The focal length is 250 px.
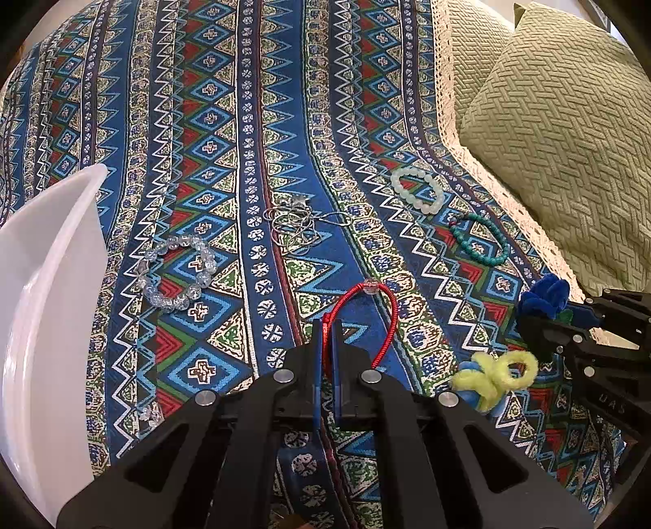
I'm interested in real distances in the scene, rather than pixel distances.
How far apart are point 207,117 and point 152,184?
0.091 m

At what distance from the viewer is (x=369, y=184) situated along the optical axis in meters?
0.219

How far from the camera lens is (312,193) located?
8.07 inches

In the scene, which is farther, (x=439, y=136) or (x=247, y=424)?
(x=439, y=136)

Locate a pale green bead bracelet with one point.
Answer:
[417,195]

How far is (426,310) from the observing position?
14.1 centimetres

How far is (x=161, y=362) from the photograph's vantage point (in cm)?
11.0

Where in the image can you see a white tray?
[41,309]

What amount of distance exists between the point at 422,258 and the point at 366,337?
7.4 centimetres

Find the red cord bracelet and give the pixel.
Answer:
[387,309]

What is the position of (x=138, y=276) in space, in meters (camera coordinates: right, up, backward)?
(-0.133, -0.008, -0.142)

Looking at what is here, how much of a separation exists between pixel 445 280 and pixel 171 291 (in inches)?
7.10

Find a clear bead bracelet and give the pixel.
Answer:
(177,271)

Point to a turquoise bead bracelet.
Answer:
(480,240)

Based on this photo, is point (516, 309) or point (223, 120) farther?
point (223, 120)

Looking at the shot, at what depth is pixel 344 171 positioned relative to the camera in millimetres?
230

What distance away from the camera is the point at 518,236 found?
0.634 ft

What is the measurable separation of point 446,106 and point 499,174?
0.124 meters

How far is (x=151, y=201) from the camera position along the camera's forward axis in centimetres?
19.0

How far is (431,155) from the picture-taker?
275mm

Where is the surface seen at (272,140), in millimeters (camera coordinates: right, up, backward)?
(-55, 133, -240)

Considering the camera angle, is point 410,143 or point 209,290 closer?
point 209,290
